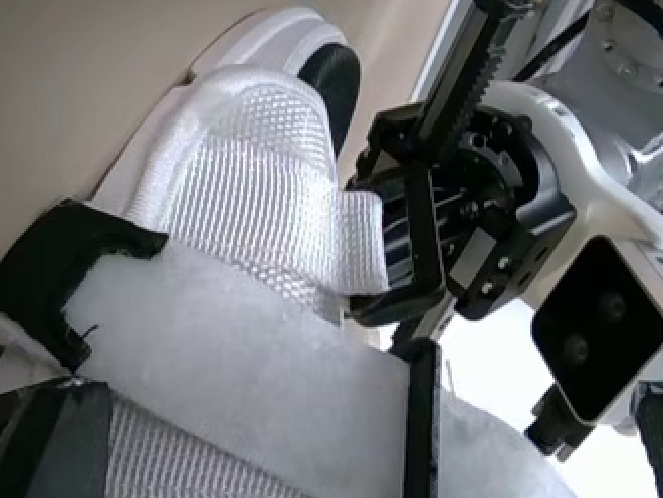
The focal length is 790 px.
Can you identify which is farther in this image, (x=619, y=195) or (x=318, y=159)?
(x=619, y=195)

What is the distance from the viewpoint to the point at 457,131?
22.7 cm

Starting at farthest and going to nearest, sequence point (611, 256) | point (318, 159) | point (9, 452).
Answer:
point (611, 256) > point (318, 159) > point (9, 452)

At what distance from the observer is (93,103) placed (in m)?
0.108

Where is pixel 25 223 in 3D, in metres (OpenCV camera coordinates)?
(-0.040, -0.003, 0.102)

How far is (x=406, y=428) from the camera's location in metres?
0.111

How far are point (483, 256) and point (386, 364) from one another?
11.4cm

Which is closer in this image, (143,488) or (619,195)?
(143,488)

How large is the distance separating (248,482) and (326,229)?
0.163 ft

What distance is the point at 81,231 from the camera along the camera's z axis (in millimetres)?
104

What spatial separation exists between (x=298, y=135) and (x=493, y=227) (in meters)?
0.092

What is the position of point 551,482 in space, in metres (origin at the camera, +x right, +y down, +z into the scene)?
(0.032, 0.035, 0.116)

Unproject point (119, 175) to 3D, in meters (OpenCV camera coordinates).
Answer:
(-0.033, -0.011, 0.121)

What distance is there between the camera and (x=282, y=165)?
0.447 feet

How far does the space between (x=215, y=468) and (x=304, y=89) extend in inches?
3.00

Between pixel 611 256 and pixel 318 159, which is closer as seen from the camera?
pixel 318 159

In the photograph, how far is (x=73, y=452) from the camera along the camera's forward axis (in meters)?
0.079

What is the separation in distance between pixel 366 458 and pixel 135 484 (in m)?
0.031

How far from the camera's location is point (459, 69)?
214 mm

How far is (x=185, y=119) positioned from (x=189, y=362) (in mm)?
44

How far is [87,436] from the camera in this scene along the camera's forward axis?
0.082m

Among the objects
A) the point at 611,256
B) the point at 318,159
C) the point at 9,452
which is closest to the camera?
the point at 9,452

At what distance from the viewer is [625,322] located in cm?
20.7
